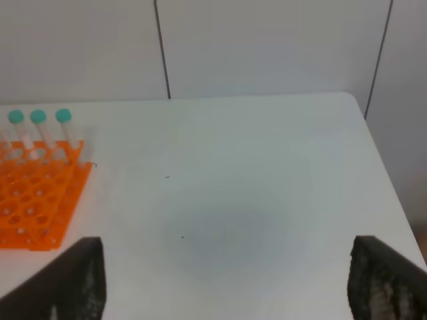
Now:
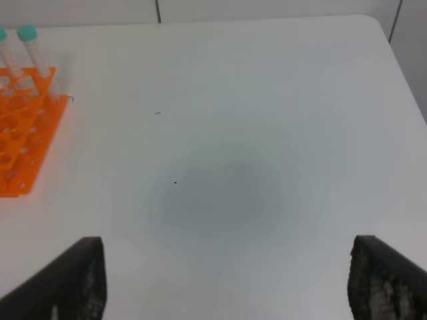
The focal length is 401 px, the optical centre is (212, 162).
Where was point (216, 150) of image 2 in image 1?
[216, 210]
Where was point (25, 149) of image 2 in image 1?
[56, 210]
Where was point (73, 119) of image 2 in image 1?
[95, 183]
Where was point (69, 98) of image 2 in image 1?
[93, 164]
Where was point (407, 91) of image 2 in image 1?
[378, 159]
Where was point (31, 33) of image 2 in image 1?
[67, 115]
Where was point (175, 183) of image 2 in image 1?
[181, 238]
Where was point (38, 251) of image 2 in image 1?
hidden
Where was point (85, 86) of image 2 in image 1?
[106, 154]
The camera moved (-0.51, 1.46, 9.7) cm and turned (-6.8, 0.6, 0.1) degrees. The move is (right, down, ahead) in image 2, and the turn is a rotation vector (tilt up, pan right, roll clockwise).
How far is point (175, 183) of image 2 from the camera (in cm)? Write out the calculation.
Same point in image 1: (181, 238)
Lens distortion: small
With the camera's turn undone = (181, 238) rotated by (6.8, -0.6, -0.1) degrees = (177, 190)
Parallax in y = 190 − 183 = 7 px, too small to triangulate
Depth ≈ 46.8 cm
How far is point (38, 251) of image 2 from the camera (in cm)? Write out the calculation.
Same point in image 1: hidden, so can't triangulate
Depth ≈ 41.9 cm
